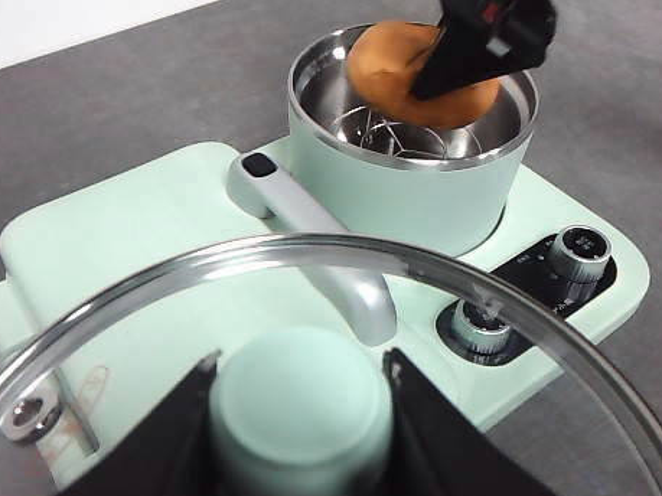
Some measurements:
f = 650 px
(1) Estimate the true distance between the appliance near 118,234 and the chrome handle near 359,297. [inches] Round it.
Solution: about 6 inches
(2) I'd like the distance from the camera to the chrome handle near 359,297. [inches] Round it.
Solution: about 13 inches
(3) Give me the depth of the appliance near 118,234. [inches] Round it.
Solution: about 16 inches
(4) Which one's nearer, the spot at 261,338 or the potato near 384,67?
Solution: the spot at 261,338
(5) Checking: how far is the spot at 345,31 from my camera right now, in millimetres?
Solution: about 452 millimetres
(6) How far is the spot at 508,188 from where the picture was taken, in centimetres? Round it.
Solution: about 42 centimetres
